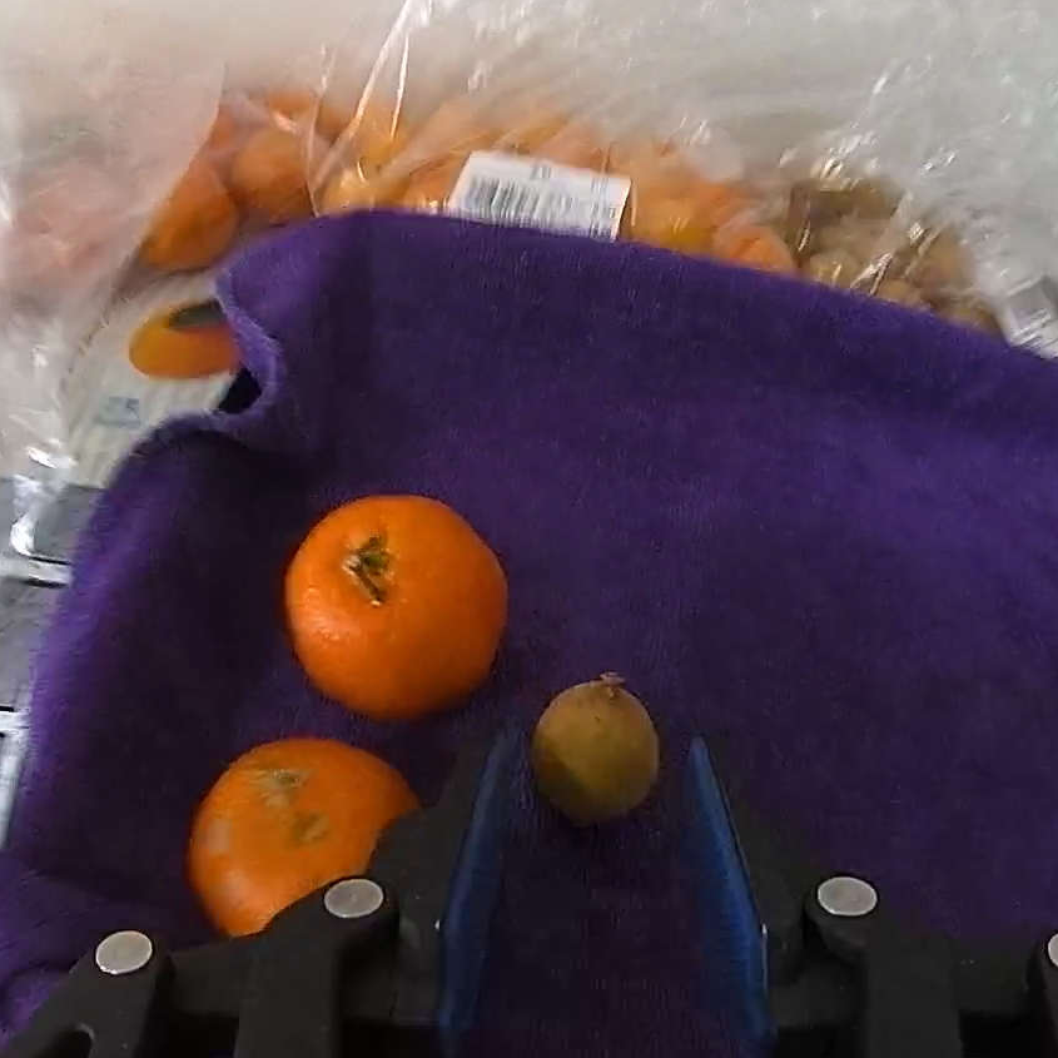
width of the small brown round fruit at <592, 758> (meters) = 0.023
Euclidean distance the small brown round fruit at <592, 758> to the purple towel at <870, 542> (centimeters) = 10.2
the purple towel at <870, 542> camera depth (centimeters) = 19.2
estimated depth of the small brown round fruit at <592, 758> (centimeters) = 13.0
